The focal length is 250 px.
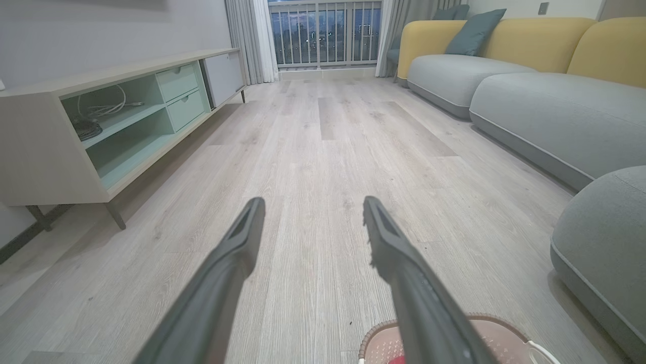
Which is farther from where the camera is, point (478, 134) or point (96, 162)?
point (478, 134)

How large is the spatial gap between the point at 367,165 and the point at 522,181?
0.721 metres

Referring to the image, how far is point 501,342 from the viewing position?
0.439 meters

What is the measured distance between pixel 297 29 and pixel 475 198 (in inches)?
145.01

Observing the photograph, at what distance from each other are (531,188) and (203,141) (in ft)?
6.233

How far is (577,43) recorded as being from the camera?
5.025 ft

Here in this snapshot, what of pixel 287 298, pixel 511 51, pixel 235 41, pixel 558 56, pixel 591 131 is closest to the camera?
pixel 287 298

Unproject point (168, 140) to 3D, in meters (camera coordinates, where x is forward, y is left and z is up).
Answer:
(1.232, 0.764, 0.174)

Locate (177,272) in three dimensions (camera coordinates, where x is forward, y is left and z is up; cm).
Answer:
(76.3, 44.8, -30.6)

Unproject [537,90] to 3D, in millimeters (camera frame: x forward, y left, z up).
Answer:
(1189, -1085, 423)

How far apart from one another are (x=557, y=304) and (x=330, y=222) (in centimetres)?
68.5

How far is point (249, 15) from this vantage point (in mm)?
3178

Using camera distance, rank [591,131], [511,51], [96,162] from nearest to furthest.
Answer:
[591,131] → [96,162] → [511,51]

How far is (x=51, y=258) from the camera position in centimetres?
83.9

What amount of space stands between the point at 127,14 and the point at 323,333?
1.946 m

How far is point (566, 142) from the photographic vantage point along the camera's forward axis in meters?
1.014

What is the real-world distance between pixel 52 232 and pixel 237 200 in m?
0.749

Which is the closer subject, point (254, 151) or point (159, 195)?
point (159, 195)

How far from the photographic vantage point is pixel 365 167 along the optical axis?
1.311 meters

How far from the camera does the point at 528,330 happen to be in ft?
1.835

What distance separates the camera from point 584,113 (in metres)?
0.940

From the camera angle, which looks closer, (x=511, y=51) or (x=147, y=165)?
(x=147, y=165)

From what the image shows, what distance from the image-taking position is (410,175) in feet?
3.988
